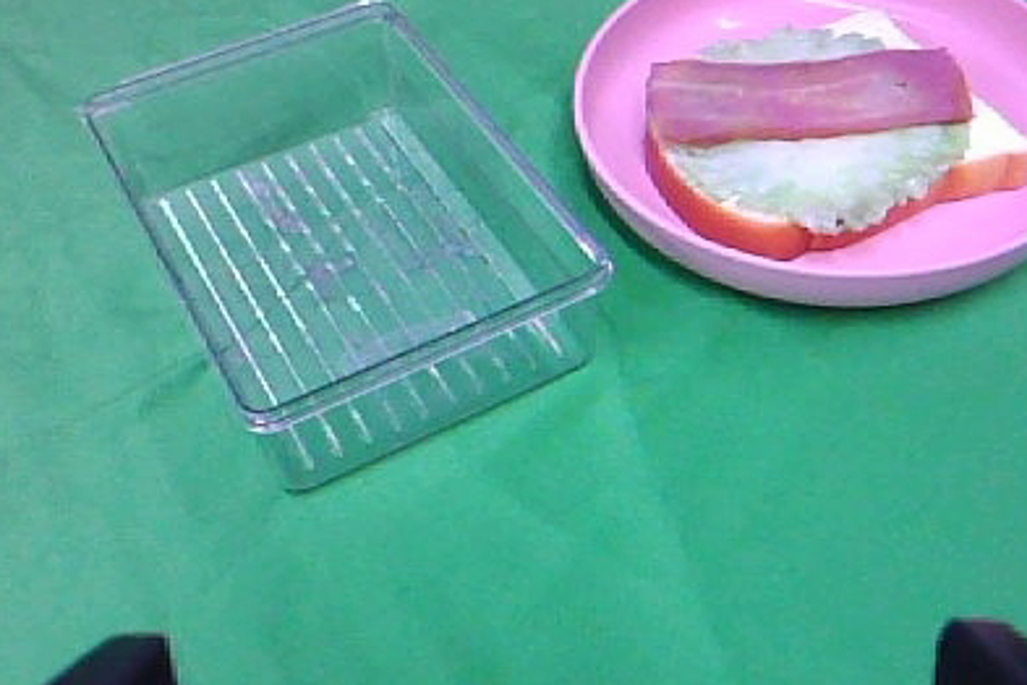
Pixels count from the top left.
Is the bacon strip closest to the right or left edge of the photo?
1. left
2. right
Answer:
2
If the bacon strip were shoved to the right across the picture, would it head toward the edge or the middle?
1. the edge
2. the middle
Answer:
1
